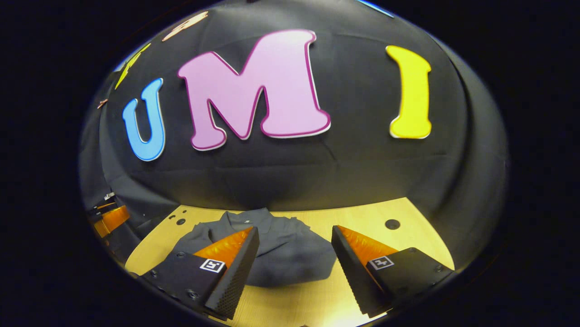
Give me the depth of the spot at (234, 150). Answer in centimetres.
35.0 centimetres

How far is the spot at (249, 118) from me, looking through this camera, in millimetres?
306 millimetres

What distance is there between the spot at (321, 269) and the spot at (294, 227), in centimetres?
18.1 centimetres

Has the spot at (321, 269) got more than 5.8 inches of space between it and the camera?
Yes

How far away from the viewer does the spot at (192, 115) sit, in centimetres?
29.8 centimetres

